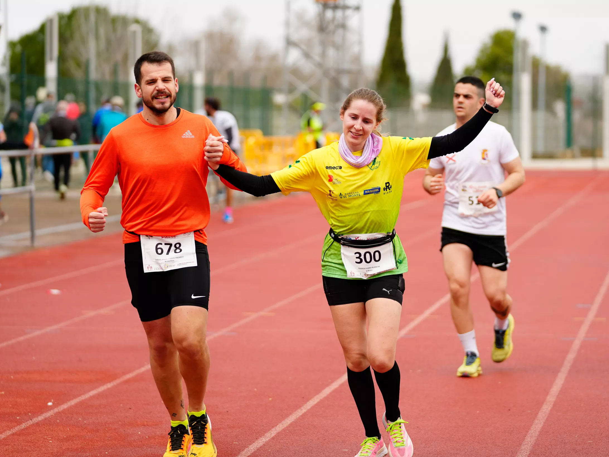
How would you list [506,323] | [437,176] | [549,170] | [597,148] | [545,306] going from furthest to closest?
[597,148] → [549,170] → [545,306] → [506,323] → [437,176]

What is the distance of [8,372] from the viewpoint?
23.3 ft

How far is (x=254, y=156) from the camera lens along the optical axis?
24.1 metres

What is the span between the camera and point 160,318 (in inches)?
192

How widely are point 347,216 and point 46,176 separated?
46.6 feet

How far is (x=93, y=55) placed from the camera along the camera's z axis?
48424 mm

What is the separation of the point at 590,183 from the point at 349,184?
2331 cm

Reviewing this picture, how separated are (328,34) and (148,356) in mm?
26891

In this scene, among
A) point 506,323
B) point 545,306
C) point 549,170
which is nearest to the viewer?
point 506,323

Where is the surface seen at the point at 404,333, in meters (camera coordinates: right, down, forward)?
(0.86, 0.91, 8.38)

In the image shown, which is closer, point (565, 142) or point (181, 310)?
point (181, 310)

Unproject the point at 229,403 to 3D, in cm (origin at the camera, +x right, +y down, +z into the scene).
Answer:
(-48, 112, 626)

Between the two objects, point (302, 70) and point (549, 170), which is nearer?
point (549, 170)

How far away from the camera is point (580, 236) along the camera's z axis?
1517 centimetres

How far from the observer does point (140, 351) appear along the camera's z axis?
25.4 feet

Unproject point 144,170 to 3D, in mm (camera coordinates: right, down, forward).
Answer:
(-781, -285, 4776)

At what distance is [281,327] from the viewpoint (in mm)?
8712

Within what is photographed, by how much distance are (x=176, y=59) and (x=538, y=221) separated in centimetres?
4757

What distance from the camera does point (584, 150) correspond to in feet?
134

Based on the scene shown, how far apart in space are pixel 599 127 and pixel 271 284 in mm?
32499

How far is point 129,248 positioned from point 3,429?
1559mm

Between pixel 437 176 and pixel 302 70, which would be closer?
pixel 437 176

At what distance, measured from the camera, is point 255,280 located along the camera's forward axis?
11.3 m
